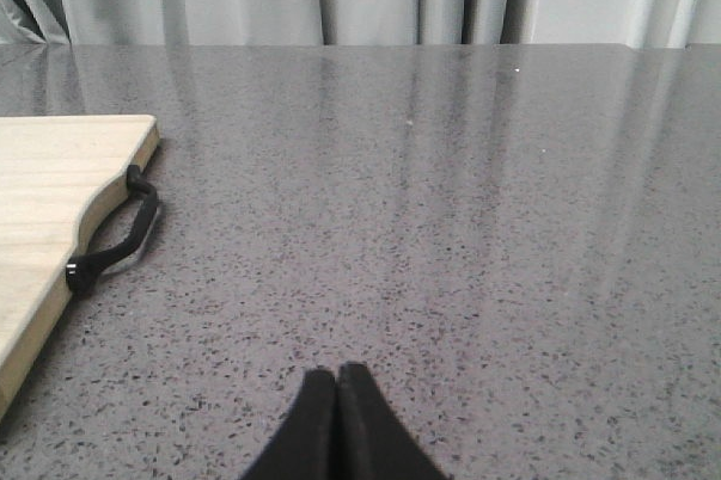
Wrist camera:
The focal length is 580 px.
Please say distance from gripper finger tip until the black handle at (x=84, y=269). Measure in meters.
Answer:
0.172 m
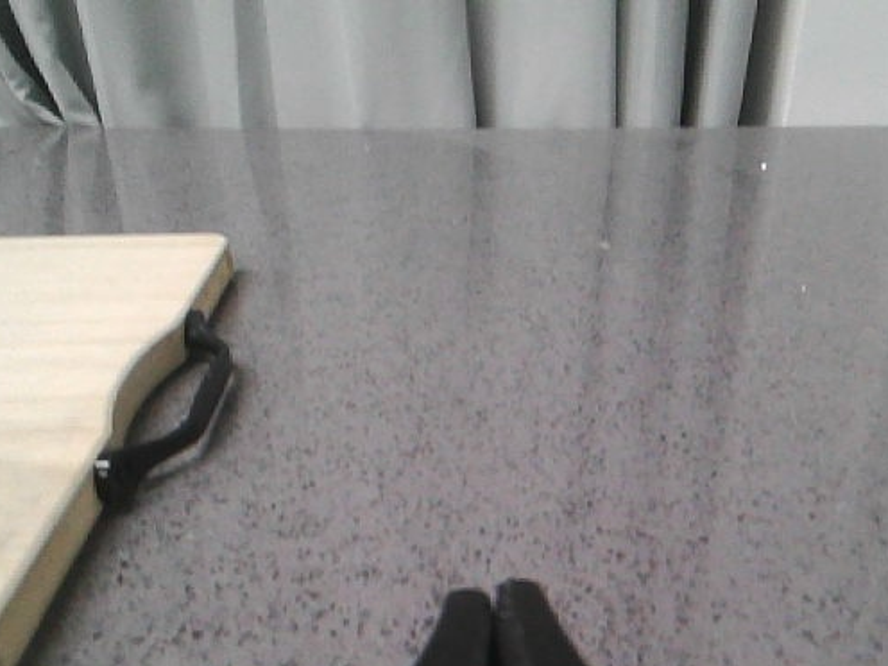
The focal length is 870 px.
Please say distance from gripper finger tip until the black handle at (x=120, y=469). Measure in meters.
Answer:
0.171 m
